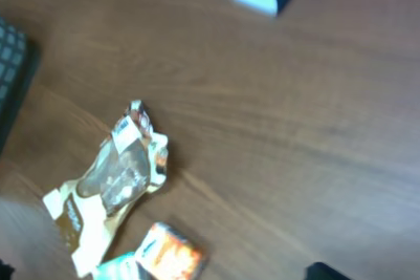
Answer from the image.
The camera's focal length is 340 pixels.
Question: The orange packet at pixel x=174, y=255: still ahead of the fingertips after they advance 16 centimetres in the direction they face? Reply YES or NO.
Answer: YES

